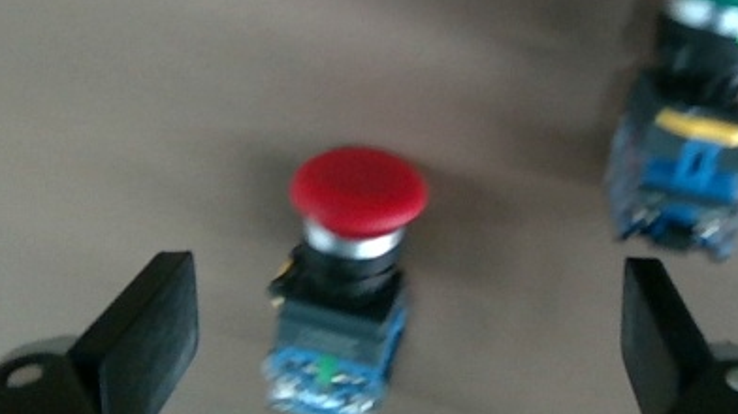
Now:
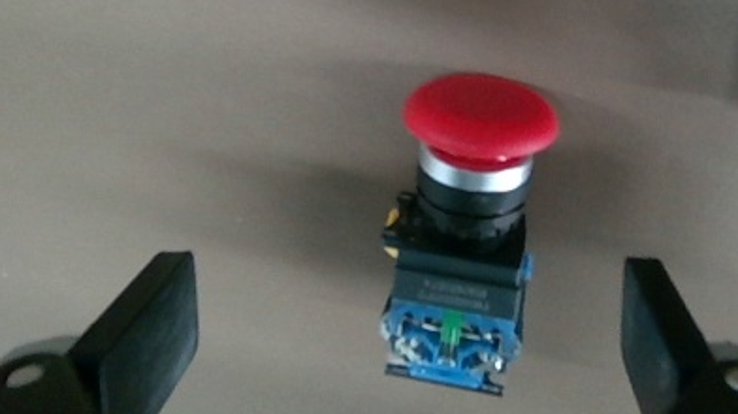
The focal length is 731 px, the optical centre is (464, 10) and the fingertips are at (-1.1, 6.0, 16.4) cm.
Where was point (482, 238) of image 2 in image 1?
[352, 296]
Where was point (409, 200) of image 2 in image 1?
[298, 255]
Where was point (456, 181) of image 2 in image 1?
[333, 247]
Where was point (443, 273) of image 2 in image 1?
[319, 323]
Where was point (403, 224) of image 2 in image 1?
[291, 277]
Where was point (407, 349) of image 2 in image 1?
[287, 387]
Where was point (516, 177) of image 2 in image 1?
[385, 244]
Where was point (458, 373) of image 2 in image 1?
[329, 411]
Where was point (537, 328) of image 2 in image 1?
[404, 369]
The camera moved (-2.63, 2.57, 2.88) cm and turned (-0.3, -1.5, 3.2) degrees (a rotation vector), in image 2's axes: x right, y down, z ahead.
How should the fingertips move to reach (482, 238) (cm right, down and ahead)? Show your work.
In image 1: (352, 296)
Lens distortion: small
Corrected for the turn = (352, 296) rotated by (0.3, 1.5, -3.2) degrees = (388, 296)
Disparity in x = 388 − 482 = -94 px
Pixels from centre = 388 − 464 = -76 px
Depth = (focal length × move right − pixels from centre × move ahead) / disparity = (731 × (-2.63) − (-76) × 2.88) / (-94) = (-1922.53 − (-218.88)) / (-94) = -1703.65 / (-94) = 18.1 cm
Right of the camera = (x − centre x) × depth / focal length = (482 − 464) × 18.1 / 731 = 0.4 cm
Down from the camera = (y − centre y) × depth / focal length = (238 − 10) × 18.1 / 731 = 5.6 cm
From the fingertips = (right, down, depth) − fingertips = (0.4, 5.6, 18.1) − (-1.1, 6.0, 16.4) = (1.5, -0.4, 1.7) cm
Between the fingers? no
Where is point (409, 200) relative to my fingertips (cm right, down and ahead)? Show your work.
In image 1: (298, 255)
Lens distortion: small
Corrected for the turn = (298, 255) rotated by (0.3, 1.5, -3.2) degrees = (332, 258)
Disparity in x = 332 − 409 = -77 px
Pixels from centre = 332 − 464 = -132 px
Depth = (focal length × move right − pixels from centre × move ahead) / disparity = (731 × (-2.63) − (-132) × 2.88) / (-77) = (-1922.53 − (-380.16)) / (-77) = -1542.37 / (-77) = 20.0 cm
Right of the camera = (x − centre x) × depth / focal length = (409 − 464) × 20.0 / 731 = -1.5 cm
Down from the camera = (y − centre y) × depth / focal length = (200 − 10) × 20.0 / 731 = 5.2 cm
From the fingertips = (right, down, depth) − fingertips = (-1.5, 5.2, 20.0) − (-1.1, 6.0, 16.4) = (-0.4, -0.8, 3.6) cm
Between the fingers? no
